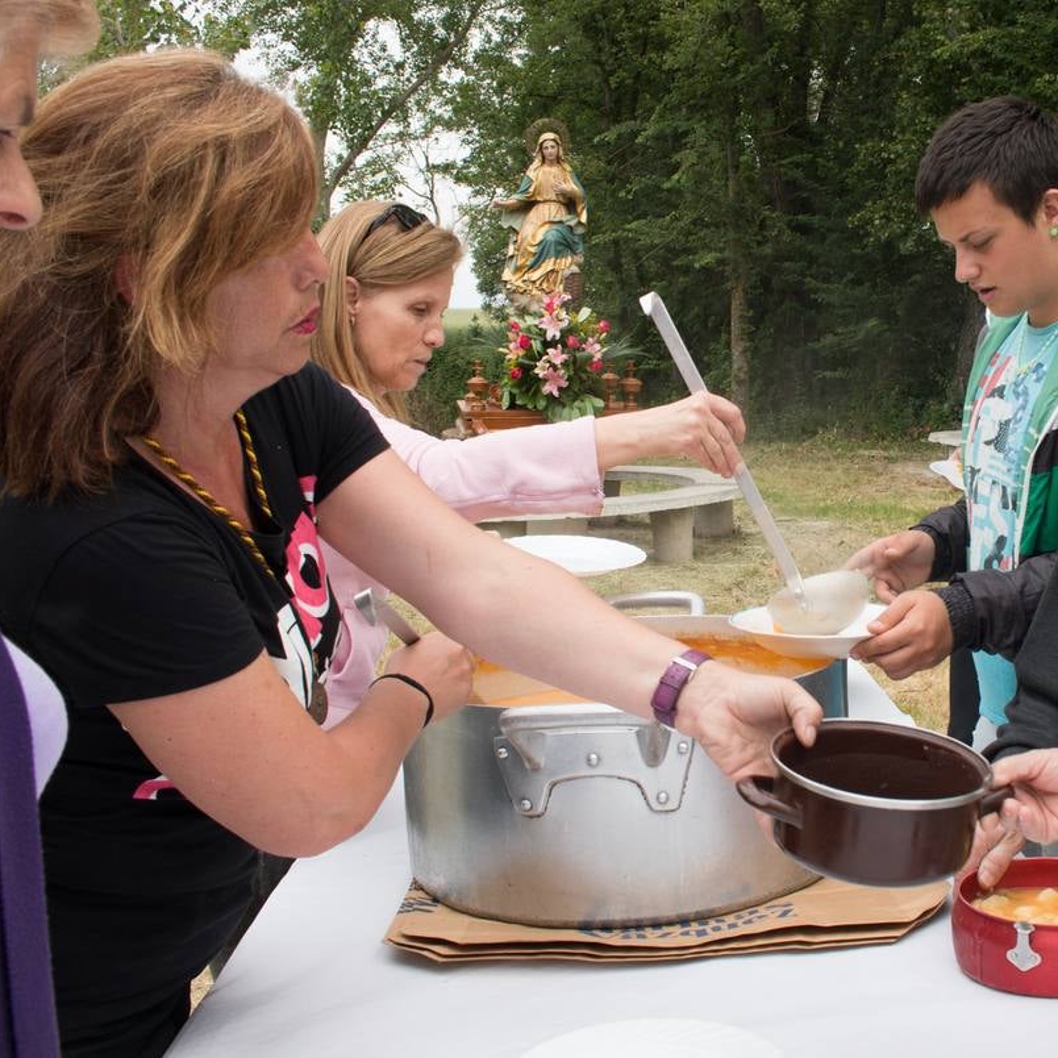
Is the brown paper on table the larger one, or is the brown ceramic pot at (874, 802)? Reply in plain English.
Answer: The brown paper on table is physically larger.
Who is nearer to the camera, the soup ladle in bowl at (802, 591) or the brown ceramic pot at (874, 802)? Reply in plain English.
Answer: The brown ceramic pot is closer to the camera.
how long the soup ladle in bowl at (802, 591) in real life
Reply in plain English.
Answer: Estimated 1.5 ft.
